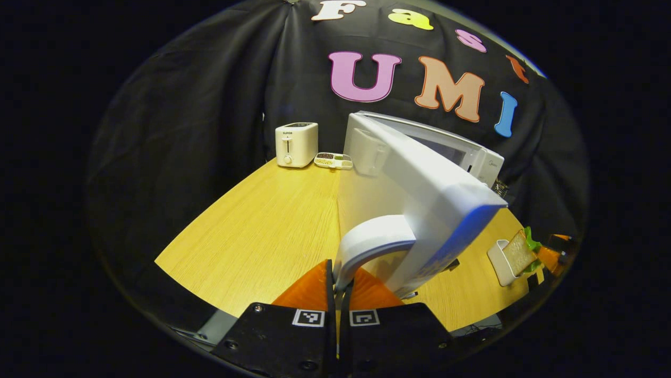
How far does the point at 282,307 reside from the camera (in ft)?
0.21

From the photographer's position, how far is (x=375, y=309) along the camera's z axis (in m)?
0.06

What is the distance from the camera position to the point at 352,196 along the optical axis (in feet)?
0.82

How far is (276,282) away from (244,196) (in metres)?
0.27

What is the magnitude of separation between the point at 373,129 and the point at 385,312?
0.18m

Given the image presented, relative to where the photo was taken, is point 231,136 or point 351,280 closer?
point 351,280

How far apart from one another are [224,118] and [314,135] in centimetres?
36.7

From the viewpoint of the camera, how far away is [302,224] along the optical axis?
32.8cm

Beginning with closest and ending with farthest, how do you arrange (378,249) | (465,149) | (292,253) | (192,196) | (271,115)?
1. (378,249)
2. (292,253)
3. (465,149)
4. (192,196)
5. (271,115)

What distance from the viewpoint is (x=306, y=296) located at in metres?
0.08

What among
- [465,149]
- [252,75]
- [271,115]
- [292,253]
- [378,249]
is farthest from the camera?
[271,115]

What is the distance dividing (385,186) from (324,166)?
474mm

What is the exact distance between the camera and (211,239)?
9.63 inches

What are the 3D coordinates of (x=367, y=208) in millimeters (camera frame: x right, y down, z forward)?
(33, 23, 176)

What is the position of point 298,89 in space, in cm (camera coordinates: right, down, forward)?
(-16.4, -50.5, 62.6)

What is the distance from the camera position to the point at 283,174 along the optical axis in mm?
528

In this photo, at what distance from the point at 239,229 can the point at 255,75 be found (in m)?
0.70

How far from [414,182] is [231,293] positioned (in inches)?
10.60

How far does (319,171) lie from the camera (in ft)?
1.85

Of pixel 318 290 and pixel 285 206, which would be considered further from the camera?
pixel 285 206

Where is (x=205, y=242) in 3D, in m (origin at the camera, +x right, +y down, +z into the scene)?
(-0.244, 0.111, 0.235)

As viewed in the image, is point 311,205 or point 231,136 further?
point 231,136

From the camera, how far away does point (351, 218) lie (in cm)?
24.3
